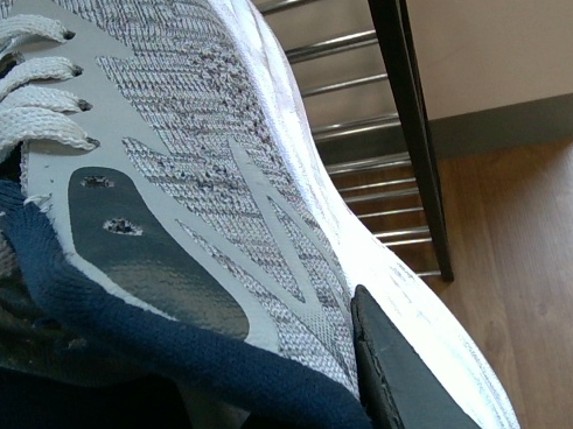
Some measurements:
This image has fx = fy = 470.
Q1. Looking at this photo, what's the depth of pixel <528, 309>, in cm? Answer in JSON.
A1. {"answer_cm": 64.3}

Q2. For pixel <198, 23> and pixel <294, 261>, which is farther from the camera? Answer in JSON.
A2. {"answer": "pixel <198, 23>"}

Q3. What's the distance to pixel <553, 187> from the camera position, in cm? Answer in JSON.
A3. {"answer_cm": 71.9}

Q4. What distance separates pixel <316, 304> from the camera, in cm? Answer in JSON.
A4. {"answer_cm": 7.6}

Q5. the depth at pixel <195, 133>, in cm? Answer in JSON.
A5. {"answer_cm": 9.5}

